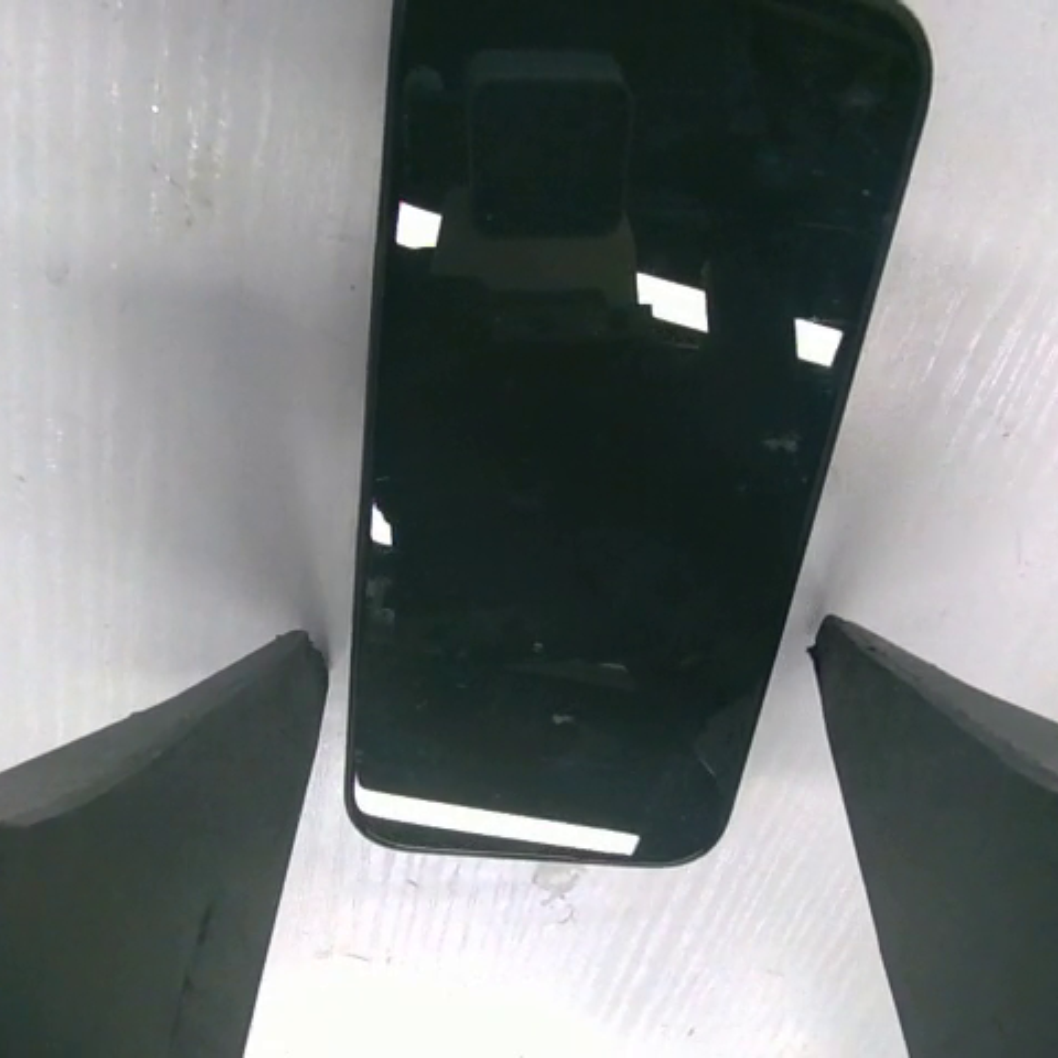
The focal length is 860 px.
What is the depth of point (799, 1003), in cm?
19.9
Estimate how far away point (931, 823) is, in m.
0.10
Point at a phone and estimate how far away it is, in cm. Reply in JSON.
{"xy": [642, 197], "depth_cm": 12.0}
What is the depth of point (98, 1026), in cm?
8.0
